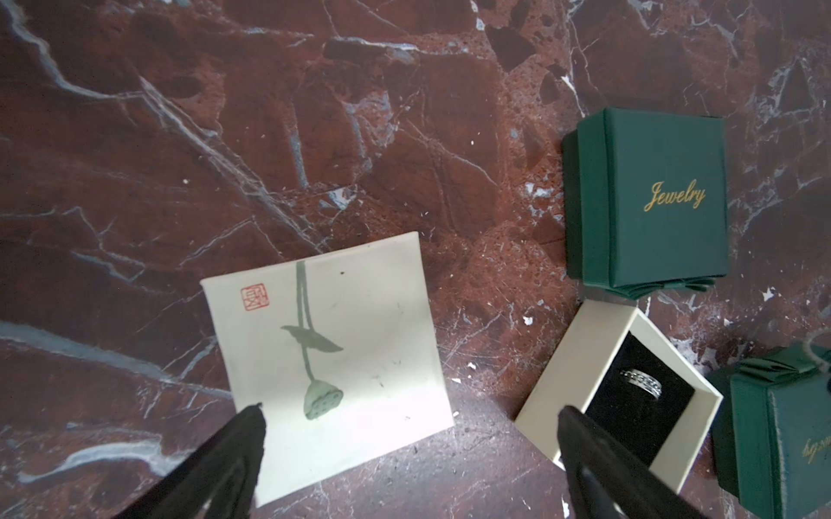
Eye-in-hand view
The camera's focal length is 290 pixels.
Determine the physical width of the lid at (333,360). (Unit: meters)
I'd put it at 0.084 meters.

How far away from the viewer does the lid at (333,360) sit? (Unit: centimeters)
Around 12.3 centimeters.

